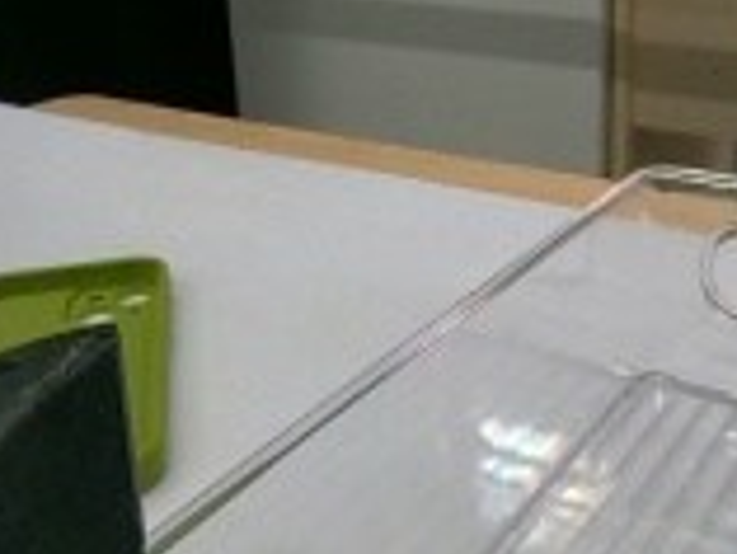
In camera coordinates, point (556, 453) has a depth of 11.5 inches.
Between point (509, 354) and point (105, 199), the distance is 12.6 inches.
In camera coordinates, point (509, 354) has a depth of 10.2 inches.
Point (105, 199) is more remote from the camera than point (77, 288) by 4.2 inches.
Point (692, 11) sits 57.1 inches from the camera.
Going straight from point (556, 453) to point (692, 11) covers 51.5 inches.
